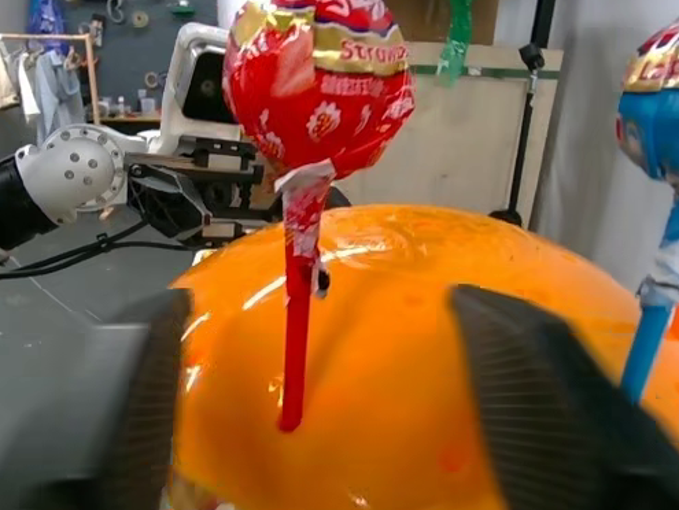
Input: Estimate the real-world distance between the surface at [279, 450] and the surface at [332, 392].
Output: about 0.016m
Input: What is the direct line distance between the surface at [306, 488] and the surface at [13, 229]?
Output: about 0.286m
Input: Measured from the camera, is the surface at [279, 450] farther than the surface at [13, 229]? Answer yes or no.
Output: no
Input: In this picture, how far from the camera is the surface at [334, 56]?
Output: about 0.089m
Input: Can you tell if the surface at [332, 392] is closer to the camera than the surface at [92, 181]? Answer yes or no.
Output: yes
Input: Give me the range from the camera to the surface at [526, 100].
Output: about 0.966m
Input: Distance of the surface at [306, 488] from the lens?
Output: about 0.106m
